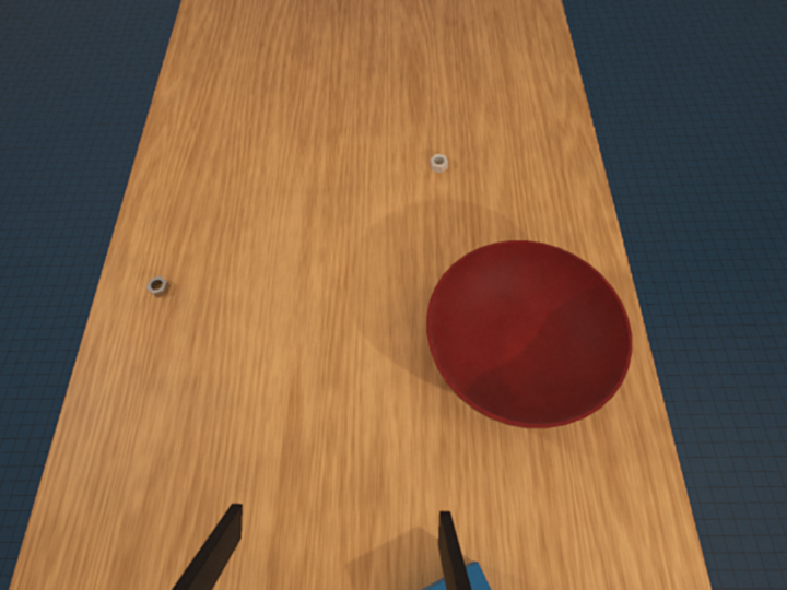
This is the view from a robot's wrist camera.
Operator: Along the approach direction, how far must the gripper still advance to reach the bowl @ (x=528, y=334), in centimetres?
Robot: around 37.2 cm
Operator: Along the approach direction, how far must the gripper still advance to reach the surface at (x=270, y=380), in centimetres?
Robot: around 36.5 cm
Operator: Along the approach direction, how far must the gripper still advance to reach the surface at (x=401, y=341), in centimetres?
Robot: around 37.9 cm
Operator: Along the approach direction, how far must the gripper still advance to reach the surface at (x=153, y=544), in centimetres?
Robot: around 29.9 cm
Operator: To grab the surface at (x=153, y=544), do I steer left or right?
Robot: left
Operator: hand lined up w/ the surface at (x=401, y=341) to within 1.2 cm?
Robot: no
